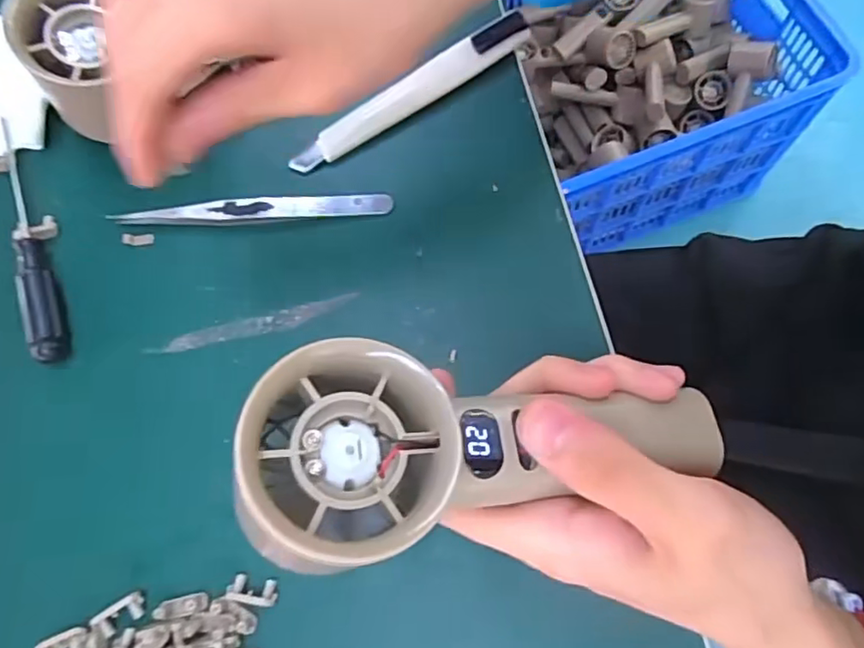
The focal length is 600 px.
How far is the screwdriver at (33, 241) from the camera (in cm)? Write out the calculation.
Edge pixels: (5, 120), (48, 365)
Actual span parallel to the image plane ≈ 11.8 cm
Apparent span = √((48 - 5)² + (365 - 120)²) = 249 px
Distance from the camera = focal length · actual span / apparent span = 600 · 11.8 / 249 = 28.4 cm
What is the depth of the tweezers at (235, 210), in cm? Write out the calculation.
Edge pixels: (112, 219), (394, 203)
Actual span parallel to the image plane ≈ 13.6 cm
Apparent span = √((394 - 112)² + (219 - 203)²) = 282 px
Distance from the camera = focal length · actual span / apparent span = 600 · 13.6 / 282 = 28.9 cm
